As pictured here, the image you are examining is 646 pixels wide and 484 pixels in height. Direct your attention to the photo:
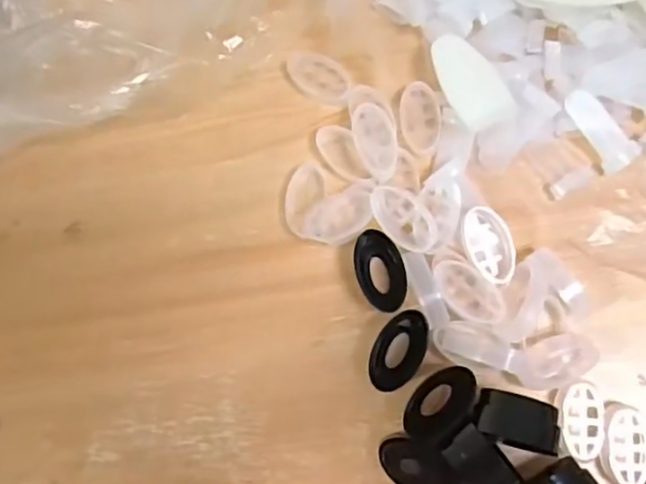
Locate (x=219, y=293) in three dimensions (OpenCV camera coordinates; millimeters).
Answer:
(-47, 23, 289)

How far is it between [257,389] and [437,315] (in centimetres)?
8.3

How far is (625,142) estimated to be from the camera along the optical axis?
273 millimetres

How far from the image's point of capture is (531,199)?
281 millimetres

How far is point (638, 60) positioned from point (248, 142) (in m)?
0.172

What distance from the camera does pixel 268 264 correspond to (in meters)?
0.288

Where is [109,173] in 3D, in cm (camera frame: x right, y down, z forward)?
(-9.9, -3.2, 29.8)

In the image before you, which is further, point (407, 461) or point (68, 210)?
point (68, 210)

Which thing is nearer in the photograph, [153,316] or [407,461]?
[407,461]

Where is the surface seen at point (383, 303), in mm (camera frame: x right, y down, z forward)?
(26, 27, 279)

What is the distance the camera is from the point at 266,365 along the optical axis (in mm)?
278

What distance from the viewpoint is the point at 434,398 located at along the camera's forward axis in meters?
0.271

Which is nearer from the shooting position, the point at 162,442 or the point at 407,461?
the point at 407,461

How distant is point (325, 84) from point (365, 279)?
0.301 ft

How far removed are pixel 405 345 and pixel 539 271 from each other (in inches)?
2.50

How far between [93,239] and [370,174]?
0.424 ft

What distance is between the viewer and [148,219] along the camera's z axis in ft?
0.970

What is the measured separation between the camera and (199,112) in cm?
29.9

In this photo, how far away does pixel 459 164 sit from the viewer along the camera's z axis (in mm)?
280

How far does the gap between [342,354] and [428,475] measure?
5.9cm

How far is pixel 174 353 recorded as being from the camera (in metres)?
0.286
